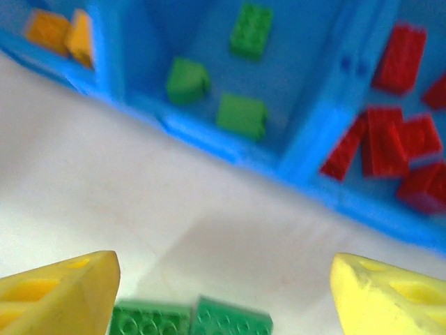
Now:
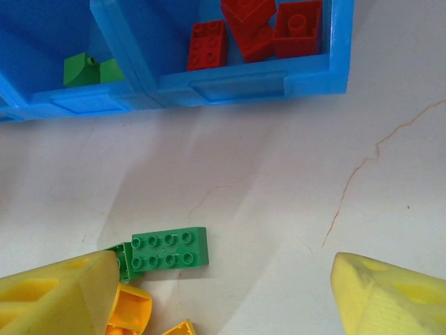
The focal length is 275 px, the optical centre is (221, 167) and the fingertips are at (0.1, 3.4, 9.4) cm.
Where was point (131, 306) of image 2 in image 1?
out of view
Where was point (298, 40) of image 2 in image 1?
[439, 203]
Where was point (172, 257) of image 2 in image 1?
out of view
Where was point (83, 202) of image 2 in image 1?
[131, 226]
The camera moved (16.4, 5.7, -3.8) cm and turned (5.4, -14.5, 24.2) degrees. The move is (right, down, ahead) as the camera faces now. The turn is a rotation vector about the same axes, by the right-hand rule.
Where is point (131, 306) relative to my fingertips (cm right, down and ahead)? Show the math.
In image 1: out of view, so can't triangulate
Estimated depth ≈ 21.8 cm
Right of the camera = (x - centre x) × depth / focal length = (131 - 221) × 21.8 / 275 = -7.1 cm
Down from the camera = (y - centre y) × depth / focal length = (306 - 167) × 21.8 / 275 = 11.0 cm
Offset = (right, down, depth) - fingertips = (-7.1, 11.0, 21.8) - (0.1, 3.4, 9.4) = (-7.2, 7.6, 12.4) cm
Would the fingertips close on that exact spot? no
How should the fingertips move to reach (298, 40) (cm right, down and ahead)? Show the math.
In image 1: (439, 203)
Lens distortion: small
Corrected for the turn = (439, 203) rotated by (-5.4, 14.5, -24.2) degrees = (583, 105)
Parallax in x = 583 - 298 = 285 px
Pixels from centre = 583 - 221 = 362 px
Depth = (focal length × move right - pixels from centre × move ahead) / parallax = (275 × 16.4 - 362 × (-3.8)) / 285 = (4510 - (-1375.6)) / 285 = 5885.6 / 285 = 20.7 cm
Right of the camera = (x - centre x) × depth / focal length = (298 - 221) × 20.7 / 275 = 5.8 cm
Down from the camera = (y - centre y) × depth / focal length = (40 - 167) × 20.7 / 275 = -9.6 cm
Offset = (right, down, depth) - fingertips = (5.8, -9.6, 20.7) - (0.1, 3.4, 9.4) = (5.7, -13.0, 11.3) cm
Would the fingertips close on that exact spot? no
